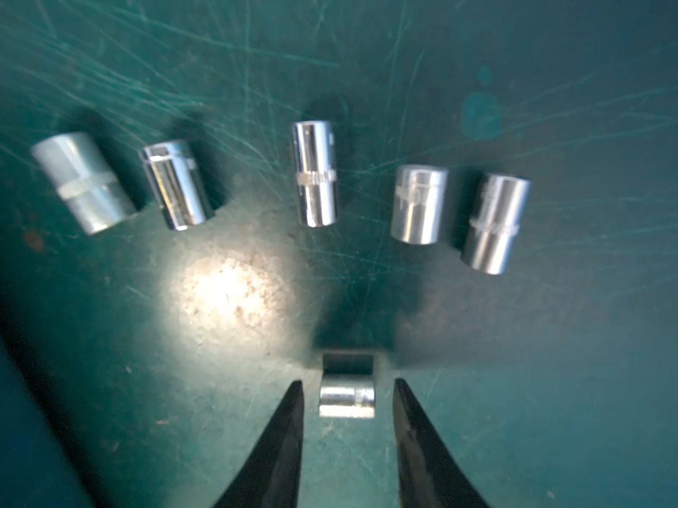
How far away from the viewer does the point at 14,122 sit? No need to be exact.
About 3 inches
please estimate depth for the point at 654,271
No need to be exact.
About 4 inches
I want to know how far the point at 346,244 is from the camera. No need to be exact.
About 4 inches
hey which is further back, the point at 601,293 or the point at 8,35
The point at 601,293
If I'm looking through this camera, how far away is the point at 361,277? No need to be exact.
About 4 inches
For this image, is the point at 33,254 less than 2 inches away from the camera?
No
